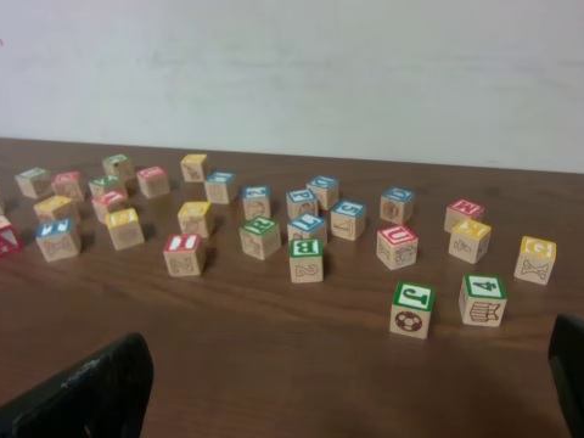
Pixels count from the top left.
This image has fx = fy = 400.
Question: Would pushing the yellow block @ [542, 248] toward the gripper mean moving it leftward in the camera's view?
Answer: yes

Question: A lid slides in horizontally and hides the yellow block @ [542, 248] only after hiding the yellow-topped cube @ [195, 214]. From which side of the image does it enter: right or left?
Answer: left

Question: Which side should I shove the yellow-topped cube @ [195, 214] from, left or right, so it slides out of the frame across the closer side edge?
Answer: right

